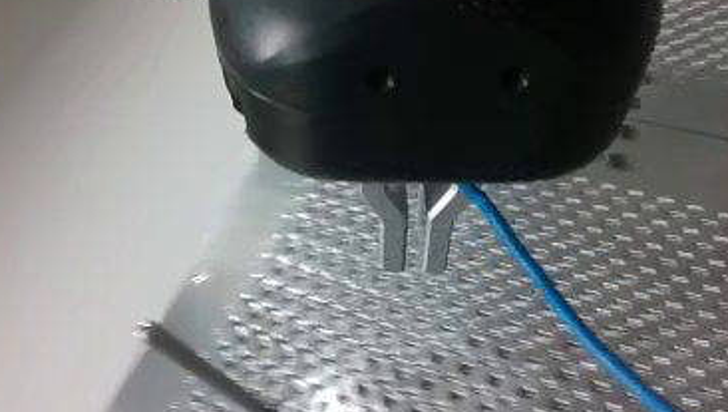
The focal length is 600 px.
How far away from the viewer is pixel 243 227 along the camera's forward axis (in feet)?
1.647

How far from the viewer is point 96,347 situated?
472 millimetres

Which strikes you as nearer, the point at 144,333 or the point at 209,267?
the point at 144,333

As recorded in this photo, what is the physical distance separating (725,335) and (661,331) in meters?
0.037

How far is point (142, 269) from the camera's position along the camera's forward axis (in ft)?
1.658

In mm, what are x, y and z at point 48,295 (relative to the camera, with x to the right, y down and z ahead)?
(-265, 75, 510)

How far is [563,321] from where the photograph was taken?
405 millimetres

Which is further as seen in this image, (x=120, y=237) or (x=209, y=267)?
(x=120, y=237)

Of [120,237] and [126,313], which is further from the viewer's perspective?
[120,237]

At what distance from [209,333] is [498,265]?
222 millimetres

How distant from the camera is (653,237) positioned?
1.396ft

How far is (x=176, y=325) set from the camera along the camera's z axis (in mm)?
466

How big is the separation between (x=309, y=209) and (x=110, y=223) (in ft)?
0.610

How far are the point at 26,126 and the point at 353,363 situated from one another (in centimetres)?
44.7

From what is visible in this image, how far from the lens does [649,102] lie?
0.488 meters

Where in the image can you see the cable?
[555,307]

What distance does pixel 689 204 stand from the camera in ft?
1.424

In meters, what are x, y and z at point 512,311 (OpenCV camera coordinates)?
(0.103, 0.073, 0.417)
